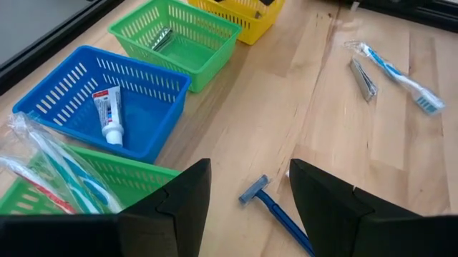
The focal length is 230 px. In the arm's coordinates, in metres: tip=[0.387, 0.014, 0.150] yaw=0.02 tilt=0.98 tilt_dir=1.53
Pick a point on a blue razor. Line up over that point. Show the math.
Blue razor: at (273, 209)
Spot straight below the gripper: (229, 238)
Gap right in the image ≈ 0.042 m
Gap up in the image ≈ 0.023 m
Image right, in the arm's axes = (cos(yaw), sin(yaw)) = (cos(0.02), sin(0.02)) = (1.000, 0.020)
Image up, in the arm's axes = (-sin(yaw), cos(yaw)) = (-0.020, 1.000)
Move = gap right · image right + gap up · image up = 0.042 · (1.000, 0.020) + 0.023 · (-0.020, 1.000) = (0.042, 0.024) m
Goal = tip + move = (0.387, 0.014) + (0.042, 0.024) = (0.429, 0.038) m
Length of the move = √(0.042² + 0.024²) = 0.048 m
Lined up before the move (within 0.02 m)? 0.048 ≥ 0.02, so no
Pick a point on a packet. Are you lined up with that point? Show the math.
Packet: at (161, 39)
Spot straight below the gripper: (229, 238)
Gap right in the image ≈ -0.112 m
Gap up in the image ≈ 0.287 m
Image right, in the arm's axes = (cos(yaw), sin(yaw)) = (cos(0.02), sin(0.02)) = (1.000, 0.020)
Image up, in the arm's axes = (-sin(yaw), cos(yaw)) = (-0.020, 1.000)
Move = gap right · image right + gap up · image up = -0.112 · (1.000, 0.020) + 0.287 · (-0.020, 1.000) = (-0.118, 0.285) m
Goal = tip + move = (0.387, 0.014) + (-0.118, 0.285) = (0.269, 0.299) m
Length of the move = √((-0.118)² + 0.285²) = 0.308 m
Lined up (within 0.02 m)? 0.308 ≥ 0.02, so no
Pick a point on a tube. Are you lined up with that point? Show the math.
Tube: at (107, 117)
Spot straight below the gripper: (229, 238)
Gap right in the image ≈ -0.148 m
Gap up in the image ≈ 0.127 m
Image right, in the arm's axes = (cos(yaw), sin(yaw)) = (cos(0.02), sin(0.02)) = (1.000, 0.020)
Image up, in the arm's axes = (-sin(yaw), cos(yaw)) = (-0.020, 1.000)
Move = gap right · image right + gap up · image up = -0.148 · (1.000, 0.020) + 0.127 · (-0.020, 1.000) = (-0.151, 0.124) m
Goal = tip + move = (0.387, 0.014) + (-0.151, 0.124) = (0.236, 0.138) m
Length of the move = √((-0.151)² + 0.124²) = 0.195 m
Lined up (within 0.02 m)? 0.195 ≥ 0.02, so no
